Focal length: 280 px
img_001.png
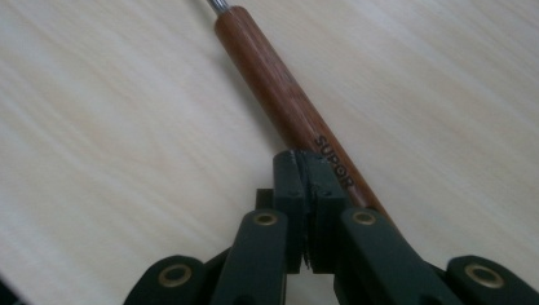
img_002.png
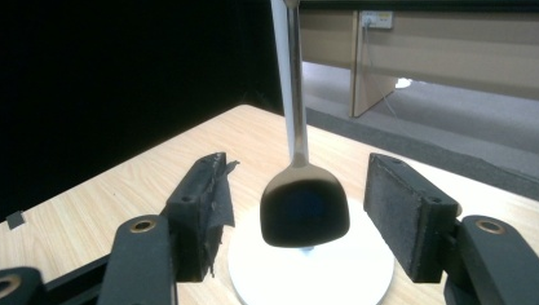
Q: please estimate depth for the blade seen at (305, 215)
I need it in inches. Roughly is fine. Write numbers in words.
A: eight inches
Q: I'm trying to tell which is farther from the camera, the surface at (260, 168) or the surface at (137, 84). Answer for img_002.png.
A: the surface at (137, 84)
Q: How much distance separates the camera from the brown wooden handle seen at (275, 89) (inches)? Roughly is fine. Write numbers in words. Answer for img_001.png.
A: four inches
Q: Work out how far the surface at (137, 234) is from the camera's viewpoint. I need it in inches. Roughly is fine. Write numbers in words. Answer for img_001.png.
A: four inches
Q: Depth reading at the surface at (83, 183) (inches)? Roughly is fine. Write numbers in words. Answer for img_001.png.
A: five inches
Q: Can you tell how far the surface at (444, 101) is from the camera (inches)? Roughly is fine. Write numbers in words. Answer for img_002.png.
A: eighty-five inches
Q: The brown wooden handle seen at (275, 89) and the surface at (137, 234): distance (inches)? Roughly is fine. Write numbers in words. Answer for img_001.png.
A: three inches
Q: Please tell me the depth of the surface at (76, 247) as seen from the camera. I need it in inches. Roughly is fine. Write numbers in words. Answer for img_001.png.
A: four inches
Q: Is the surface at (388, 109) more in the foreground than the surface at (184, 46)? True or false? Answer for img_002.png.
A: false
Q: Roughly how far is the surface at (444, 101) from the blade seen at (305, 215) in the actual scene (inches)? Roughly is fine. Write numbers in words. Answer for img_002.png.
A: ninety-five inches
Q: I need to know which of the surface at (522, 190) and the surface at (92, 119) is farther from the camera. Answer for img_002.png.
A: the surface at (522, 190)
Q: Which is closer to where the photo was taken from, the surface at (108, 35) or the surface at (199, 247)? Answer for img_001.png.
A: the surface at (199, 247)
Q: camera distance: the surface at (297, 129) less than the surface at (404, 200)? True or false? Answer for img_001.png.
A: true
